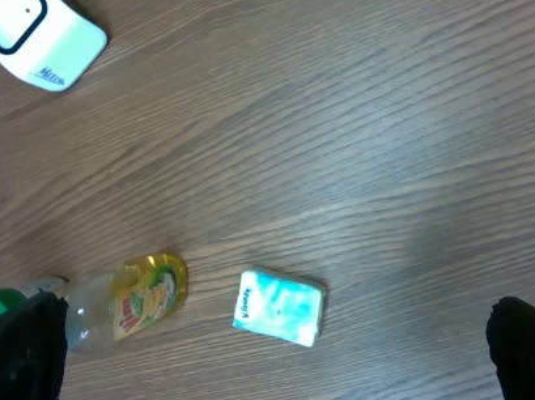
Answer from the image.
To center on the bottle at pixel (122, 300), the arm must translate left.
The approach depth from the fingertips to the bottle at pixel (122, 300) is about 179 mm.
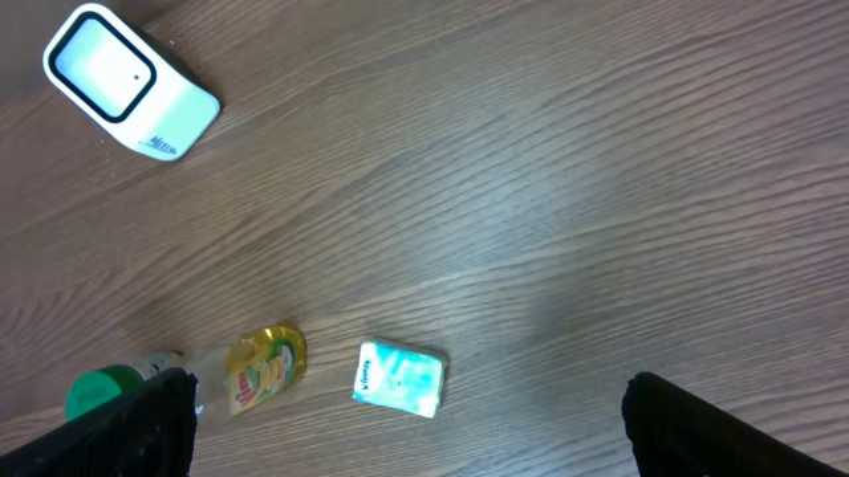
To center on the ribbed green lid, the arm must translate left.
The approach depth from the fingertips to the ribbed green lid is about 209 mm.
